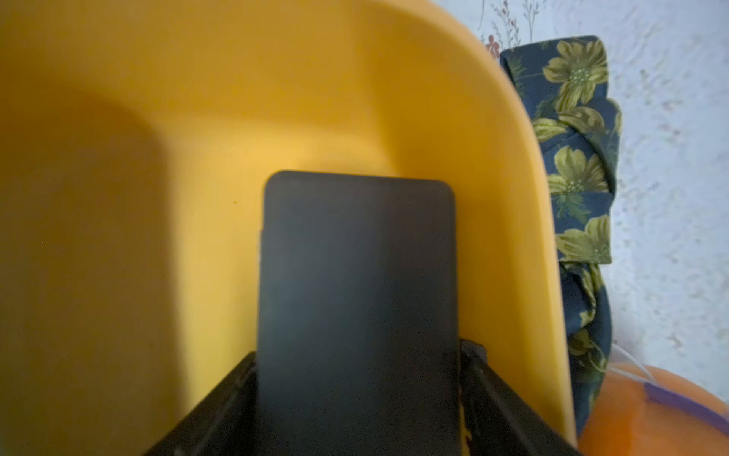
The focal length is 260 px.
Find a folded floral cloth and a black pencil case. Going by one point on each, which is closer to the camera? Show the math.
Folded floral cloth: pixel (575, 158), depth: about 13.9 cm
Black pencil case: pixel (357, 256), depth: about 8.1 cm
Depths: 8.1 < 13.9
Closer to the camera: black pencil case
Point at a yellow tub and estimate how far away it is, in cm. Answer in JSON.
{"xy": [158, 158], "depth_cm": 8.6}
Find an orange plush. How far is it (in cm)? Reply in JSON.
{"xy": [650, 418], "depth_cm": 11.7}
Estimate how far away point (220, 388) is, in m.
0.074
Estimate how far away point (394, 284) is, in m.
0.083
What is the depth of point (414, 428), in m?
0.081
